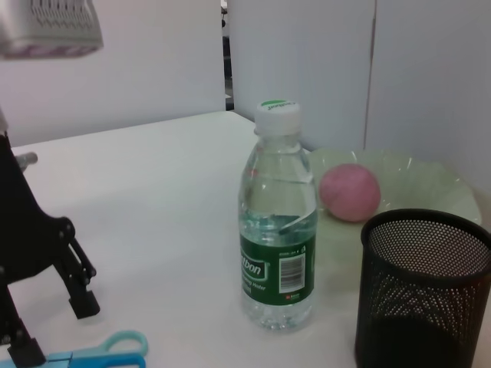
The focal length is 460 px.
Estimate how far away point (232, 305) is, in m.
0.404
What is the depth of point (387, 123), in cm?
57.5
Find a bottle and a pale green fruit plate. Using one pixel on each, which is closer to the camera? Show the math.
Bottle: pixel (277, 195), depth: about 32.7 cm
Pale green fruit plate: pixel (411, 183), depth: about 52.7 cm
Comparison: 32.7 < 52.7
Closer: bottle
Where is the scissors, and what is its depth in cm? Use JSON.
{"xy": [100, 356], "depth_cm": 34.7}
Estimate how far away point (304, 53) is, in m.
0.692
